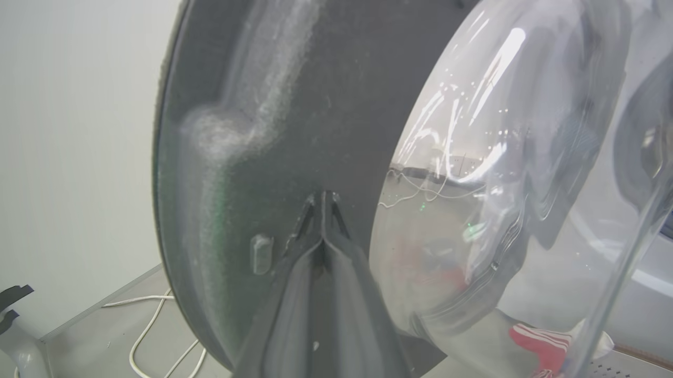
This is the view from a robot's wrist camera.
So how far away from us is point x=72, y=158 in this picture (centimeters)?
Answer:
The depth is 59.8 cm.
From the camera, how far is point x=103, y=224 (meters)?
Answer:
It's about 0.701 m away.
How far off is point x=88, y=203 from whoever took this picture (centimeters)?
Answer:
Its depth is about 65.5 cm.
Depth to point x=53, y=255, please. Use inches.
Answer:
The camera is 23.8 in from point x=53, y=255.
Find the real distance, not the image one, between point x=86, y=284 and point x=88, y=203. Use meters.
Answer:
~0.244 m
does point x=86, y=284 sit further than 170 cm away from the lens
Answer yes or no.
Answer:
no
